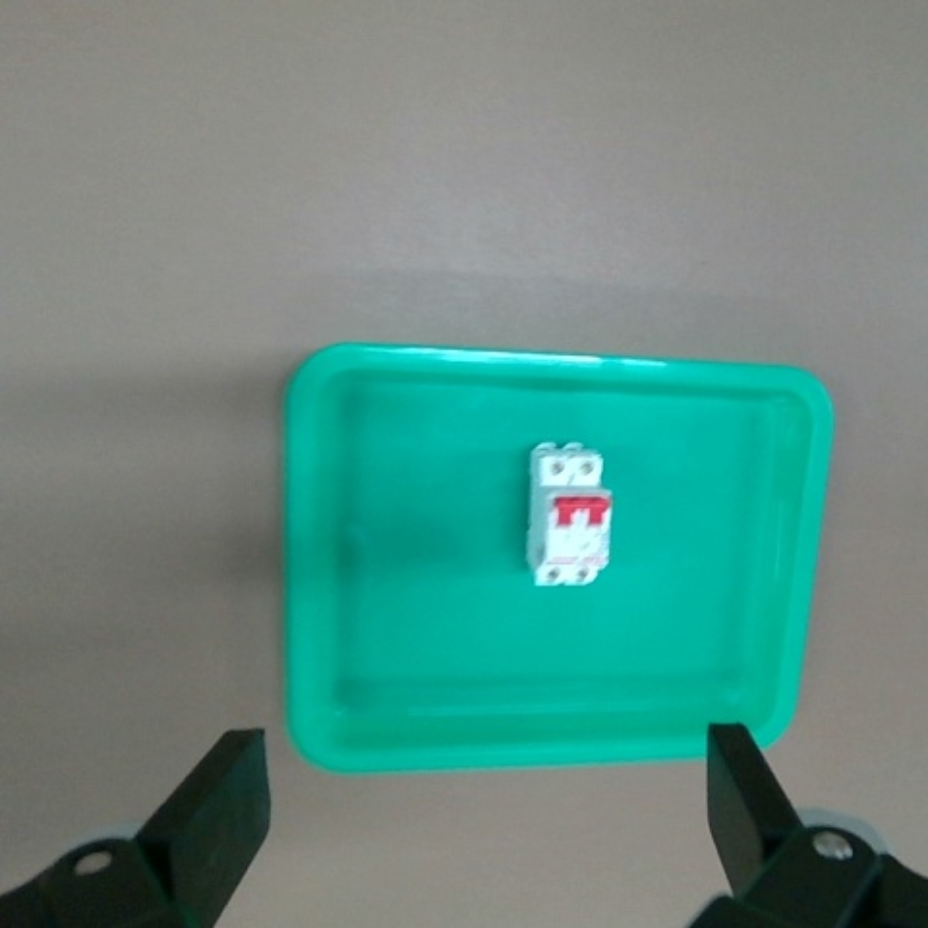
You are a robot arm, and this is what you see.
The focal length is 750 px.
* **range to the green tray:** 0.481 m
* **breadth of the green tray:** 0.327 m
